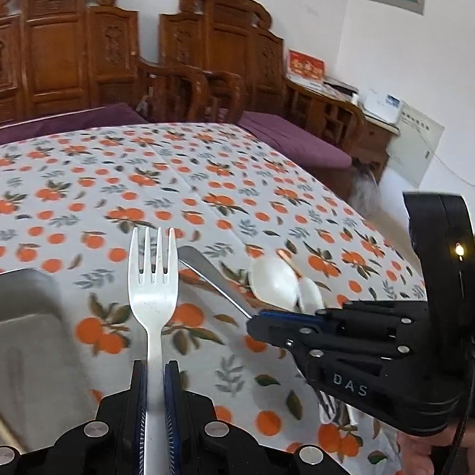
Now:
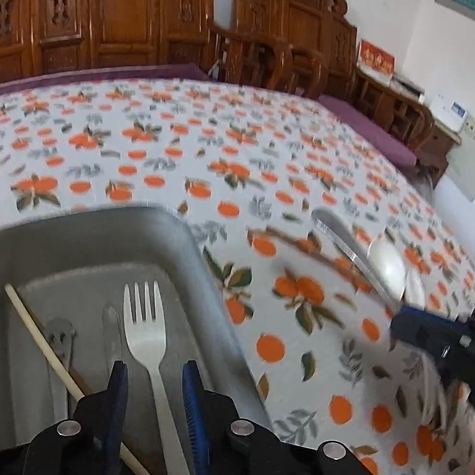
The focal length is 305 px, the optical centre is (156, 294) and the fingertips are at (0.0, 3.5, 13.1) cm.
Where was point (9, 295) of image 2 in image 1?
out of view
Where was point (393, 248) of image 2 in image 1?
[283, 260]
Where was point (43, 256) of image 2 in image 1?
out of view
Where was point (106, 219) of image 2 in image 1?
[1, 283]
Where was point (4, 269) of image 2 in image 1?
out of view
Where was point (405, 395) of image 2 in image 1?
[299, 398]
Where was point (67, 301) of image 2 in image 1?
out of view
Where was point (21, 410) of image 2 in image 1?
out of view
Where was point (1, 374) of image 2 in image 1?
out of view
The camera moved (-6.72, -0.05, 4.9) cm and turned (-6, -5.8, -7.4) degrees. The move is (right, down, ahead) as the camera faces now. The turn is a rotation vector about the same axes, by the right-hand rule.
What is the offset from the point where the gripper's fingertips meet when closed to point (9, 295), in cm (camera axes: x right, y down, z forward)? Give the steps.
Same point in image 1: out of view, so can't triangulate
Depth by eye ≈ 17.7 cm
Right of the camera ≈ -9.3 cm
Down from the camera ≈ 0.0 cm
Offset = (right, down, depth) − fingertips = (-9.3, 0.0, 17.7) − (0.0, 3.5, 13.1) = (-9.3, -3.5, 4.6) cm
Between the fingers? no
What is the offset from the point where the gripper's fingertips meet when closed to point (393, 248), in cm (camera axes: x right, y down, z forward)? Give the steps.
Same point in image 1: (283, 260)
Lens distortion: too large to triangulate
Depth by eye ≈ 22.9 cm
Right of the camera ≈ 23.2 cm
Down from the camera ≈ -4.6 cm
Offset = (right, down, depth) − fingertips = (23.2, -4.6, 22.9) − (0.0, 3.5, 13.1) = (23.2, -8.1, 9.8) cm
Between the fingers? no
